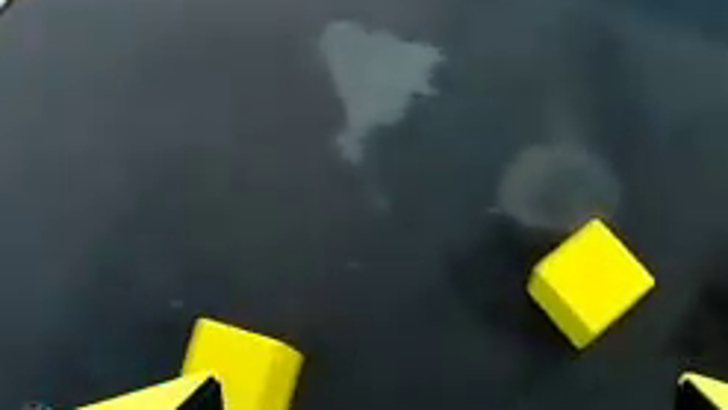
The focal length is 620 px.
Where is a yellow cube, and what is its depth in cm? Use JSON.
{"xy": [590, 278], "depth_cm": 20.6}
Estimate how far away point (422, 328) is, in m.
0.228
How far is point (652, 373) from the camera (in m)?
0.216
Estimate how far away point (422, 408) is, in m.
0.213
